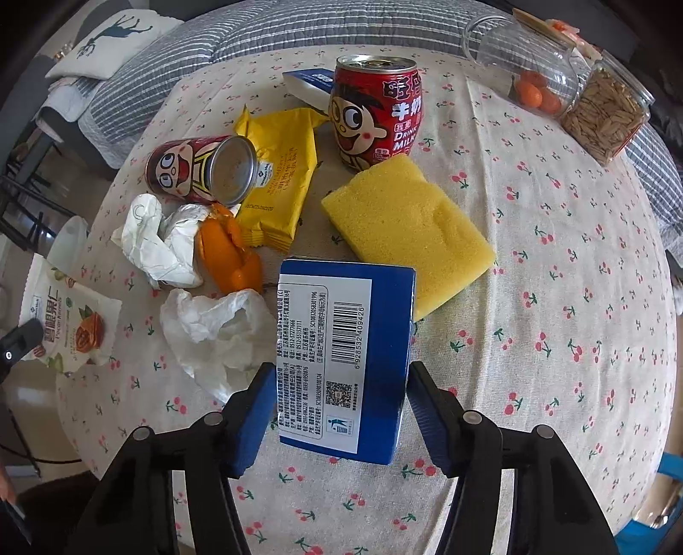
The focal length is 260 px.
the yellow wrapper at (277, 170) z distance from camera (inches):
6.9
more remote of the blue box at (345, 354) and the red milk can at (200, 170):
red milk can
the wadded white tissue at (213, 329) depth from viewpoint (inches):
4.8
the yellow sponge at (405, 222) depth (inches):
5.1
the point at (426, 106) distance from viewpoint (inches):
7.7
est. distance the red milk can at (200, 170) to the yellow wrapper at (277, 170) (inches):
2.3
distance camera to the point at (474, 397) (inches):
5.0
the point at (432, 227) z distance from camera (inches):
5.0
